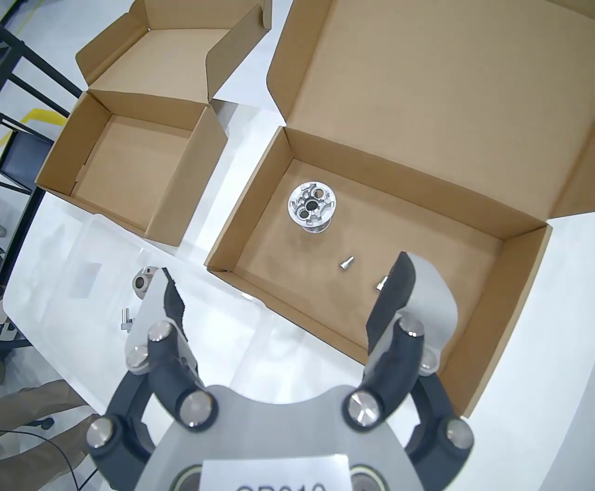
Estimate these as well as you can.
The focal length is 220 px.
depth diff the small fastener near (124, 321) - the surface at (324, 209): 8.9 centimeters.
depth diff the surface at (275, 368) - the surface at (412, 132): 6.5 centimeters.
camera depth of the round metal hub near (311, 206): 27.4 centimeters.
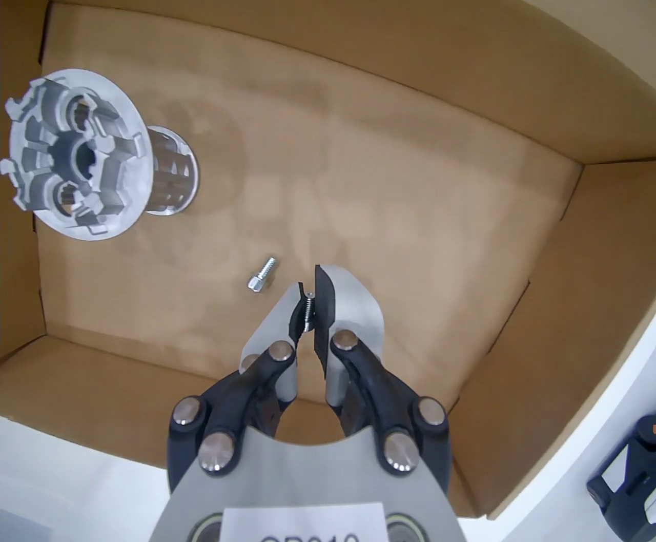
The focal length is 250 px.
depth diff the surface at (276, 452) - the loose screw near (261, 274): -8.7 centimeters.
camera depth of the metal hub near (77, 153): 8.3 centimeters.
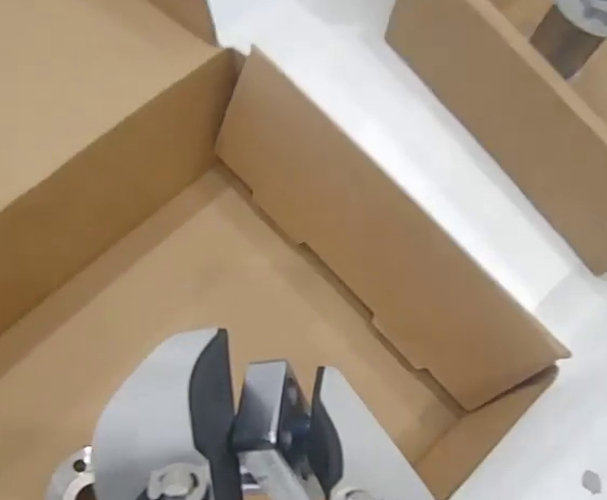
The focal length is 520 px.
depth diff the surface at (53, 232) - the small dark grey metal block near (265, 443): 13.7 centimeters.
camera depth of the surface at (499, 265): 32.4 centimeters.
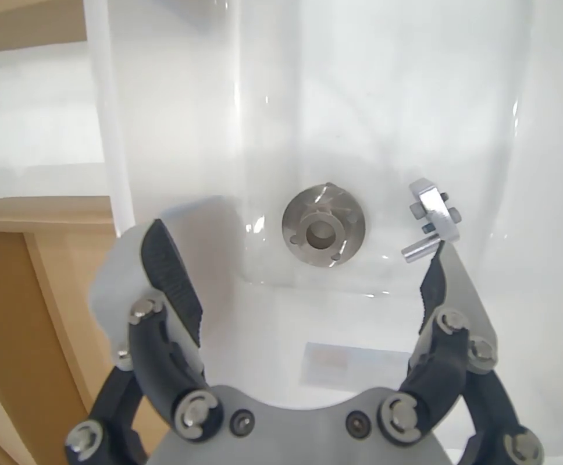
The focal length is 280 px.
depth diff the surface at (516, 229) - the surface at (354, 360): -5.1 centimeters.
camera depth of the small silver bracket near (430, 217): 16.0 centimeters.
